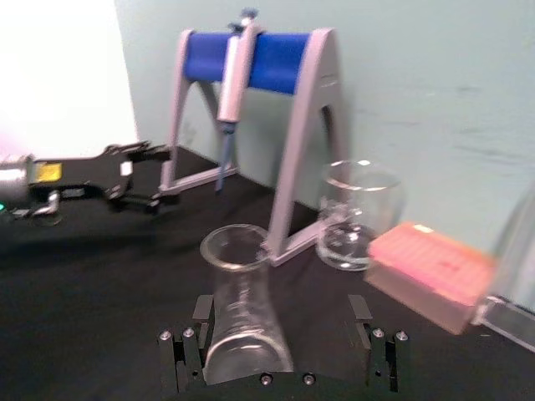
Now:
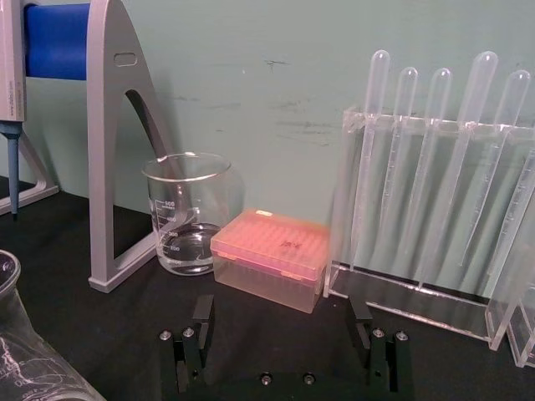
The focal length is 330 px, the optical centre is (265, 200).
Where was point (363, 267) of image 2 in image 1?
[526, 307]
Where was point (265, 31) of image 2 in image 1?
[463, 58]
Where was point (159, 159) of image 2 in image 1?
[332, 164]
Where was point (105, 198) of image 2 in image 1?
[290, 191]
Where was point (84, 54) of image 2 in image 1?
[296, 75]
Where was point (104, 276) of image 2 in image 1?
[277, 253]
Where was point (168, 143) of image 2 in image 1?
[344, 151]
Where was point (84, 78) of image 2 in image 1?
[291, 93]
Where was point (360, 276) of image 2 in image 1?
[519, 316]
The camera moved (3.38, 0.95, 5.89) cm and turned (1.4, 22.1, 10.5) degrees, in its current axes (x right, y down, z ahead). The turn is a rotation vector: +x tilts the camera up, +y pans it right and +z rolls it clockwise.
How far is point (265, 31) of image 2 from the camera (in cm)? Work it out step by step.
In image 1: (463, 58)
Lens distortion: small
Corrected for the turn = (463, 58) rotated by (-1.4, -22.1, -10.5) degrees = (293, 65)
Shift in y = 65 − 31 = 34 px
Pixels from centre = 65 − 200 = -135 px
Depth = (focal length × move down − pixels from centre × move ahead) / shift = (330 × 0.95 − (-135) × 5.89) / 34 = (313.5 − (-795.15)) / 34 = 1108.65 / 34 = 32.6 cm
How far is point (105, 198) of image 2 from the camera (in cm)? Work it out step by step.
In image 1: (290, 191)
Lens distortion: small
Corrected for the turn = (290, 191) rotated by (-1.4, -22.1, -10.5) degrees = (159, 206)
Shift in x = 159 − 105 = 54 px
Pixels from centre = 159 − 265 = -106 px
Depth = (focal length × move right − pixels from centre × move ahead) / shift = (330 × 3.38 − (-106) × 5.89) / 54 = (1115.4 − (-624.34)) / 54 = 1739.74 / 54 = 32.2 cm
